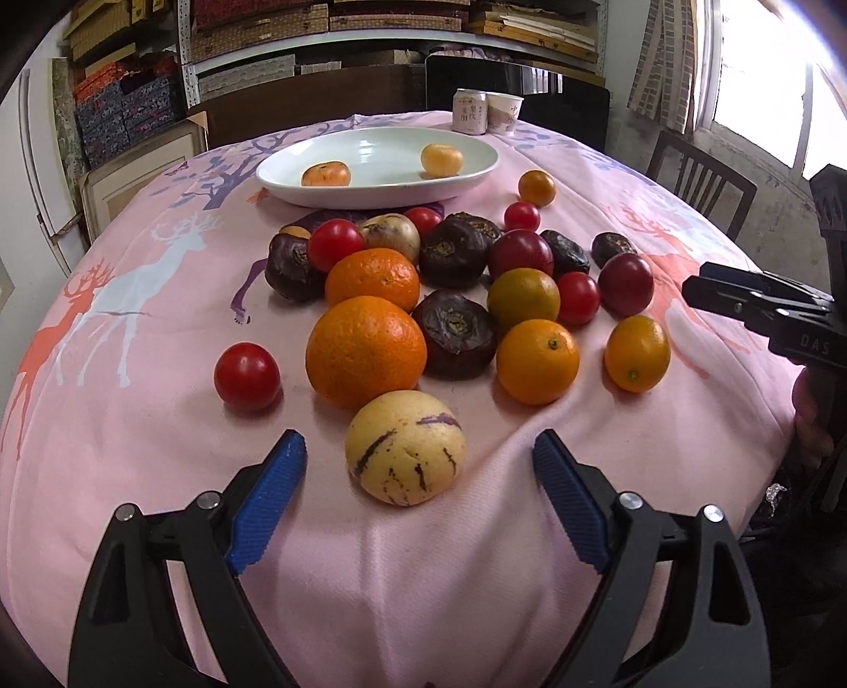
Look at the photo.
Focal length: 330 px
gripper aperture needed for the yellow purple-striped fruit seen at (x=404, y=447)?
3.9cm
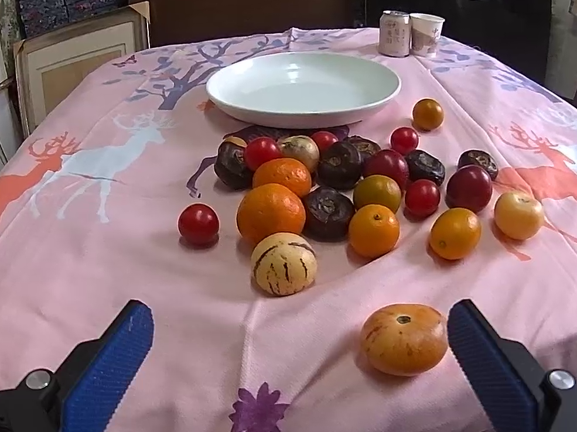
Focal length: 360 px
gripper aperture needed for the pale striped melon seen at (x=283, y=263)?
4.0cm
